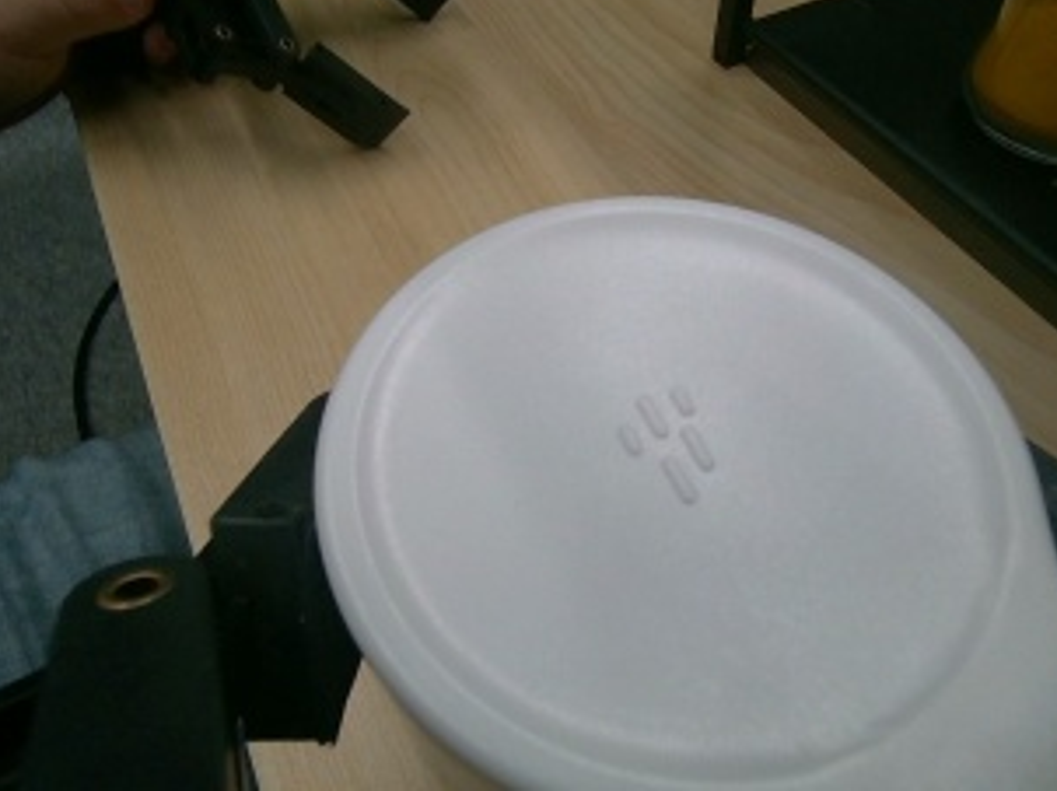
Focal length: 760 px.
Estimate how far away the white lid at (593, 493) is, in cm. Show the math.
Real span ≈ 6.8 cm
Endpoints: (316, 493), (1037, 493)
Span in pixels = 1037 − 316 = 721 px
Distance from the camera = focal length × real span ÷ span in pixels = 760 × 6.8 ÷ 721 = 7.2 cm
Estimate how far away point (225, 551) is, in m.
0.072
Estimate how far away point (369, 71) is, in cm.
32.2
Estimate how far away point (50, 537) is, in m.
0.259
